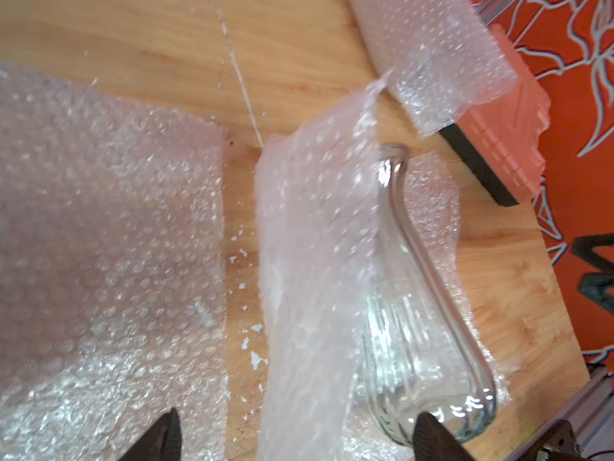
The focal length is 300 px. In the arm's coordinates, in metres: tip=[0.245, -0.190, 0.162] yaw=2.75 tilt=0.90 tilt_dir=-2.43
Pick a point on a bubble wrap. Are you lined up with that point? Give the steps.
Bubble wrap: pixel (432, 47)
Spot straight below the gripper: (202, 390)
Offset right in the image ≈ 0.203 m
Offset up in the image ≈ 0.329 m
Image right, in the arm's axes = (cos(yaw), sin(yaw)) = (cos(2.75), sin(2.75)) = (-0.924, 0.382)
Image up, in the arm's axes = (-sin(yaw), cos(yaw)) = (-0.382, -0.924)
Move = offset right × image right + offset up × image up = 0.203 × (-0.924, 0.382) + 0.329 × (-0.382, -0.924) = (-0.313, -0.226) m
Goal = tip + move = (0.245, -0.190) + (-0.313, -0.226) = (-0.068, -0.416) m
Distance to move = √((-0.313)² + (-0.226)²) = 0.386 m
Lined up (within 0.02 m)? 0.386 ≥ 0.02, so no
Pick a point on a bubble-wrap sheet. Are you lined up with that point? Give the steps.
Bubble-wrap sheet: pixel (47, 219)
Spot straight below the gripper: (202, 390)
Offset right in the image ≈ -0.107 m
Offset up in the image ≈ 0.101 m
Image right, in the arm's axes = (cos(yaw), sin(yaw)) = (cos(2.75), sin(2.75)) = (-0.924, 0.382)
Image up, in the arm's axes = (-sin(yaw), cos(yaw)) = (-0.382, -0.924)
Move = offset right × image right + offset up × image up = -0.107 × (-0.924, 0.382) + 0.101 × (-0.382, -0.924) = (0.060, -0.134) m
Goal = tip + move = (0.245, -0.190) + (0.060, -0.134) = (0.305, -0.324) m
Distance to move = √(0.060² + (-0.134)²) = 0.147 m
Lined up (within 0.02 m)? 0.147 ≥ 0.02, so no
